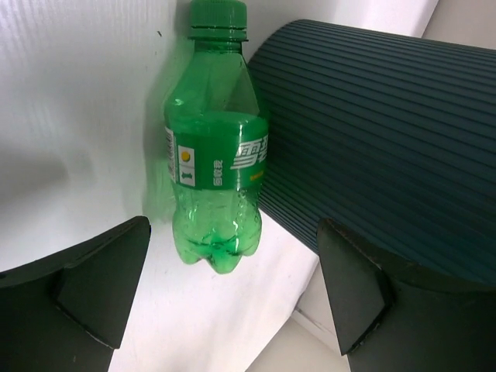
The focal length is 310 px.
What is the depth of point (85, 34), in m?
0.126
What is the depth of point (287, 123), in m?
0.199
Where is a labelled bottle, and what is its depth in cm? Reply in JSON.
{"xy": [215, 112], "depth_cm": 16.5}
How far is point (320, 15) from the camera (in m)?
0.255
